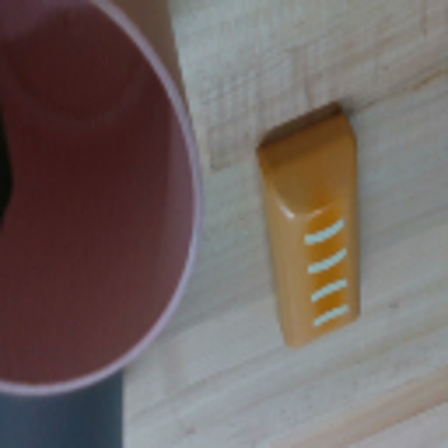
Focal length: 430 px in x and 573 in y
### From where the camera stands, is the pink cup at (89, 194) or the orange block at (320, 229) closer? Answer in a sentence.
Out of the pink cup at (89, 194) and the orange block at (320, 229), closest to the camera is the pink cup.

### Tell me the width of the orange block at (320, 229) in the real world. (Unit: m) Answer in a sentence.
The real-world width of the orange block at (320, 229) is close to 0.043m.

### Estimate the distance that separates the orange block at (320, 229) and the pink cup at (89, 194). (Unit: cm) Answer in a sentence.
From the orange block at (320, 229) to the pink cup at (89, 194) it is 11.0cm.

